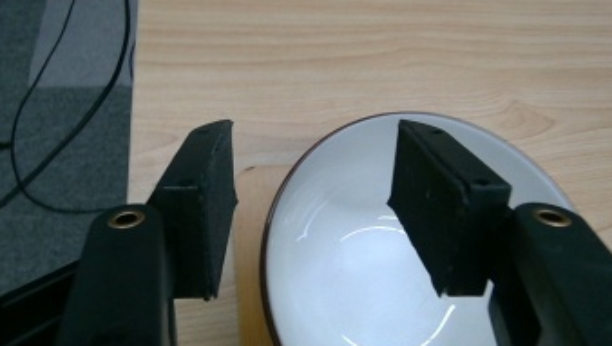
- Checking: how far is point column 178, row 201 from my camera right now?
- Point column 178, row 201 appears at a camera distance of 7.9 centimeters.
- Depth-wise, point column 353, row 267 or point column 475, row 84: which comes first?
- In the depth comparison of point column 353, row 267 and point column 475, row 84, the closer one is point column 353, row 267.
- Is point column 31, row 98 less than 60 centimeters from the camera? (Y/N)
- N
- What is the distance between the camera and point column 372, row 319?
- The distance from the camera to point column 372, row 319 comes out to 18.1 centimeters.
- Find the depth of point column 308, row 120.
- In this image, the depth of point column 308, row 120 is roughly 22.2 centimeters.
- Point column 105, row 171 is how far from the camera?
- From the lens, point column 105, row 171 is about 83.9 centimeters away.
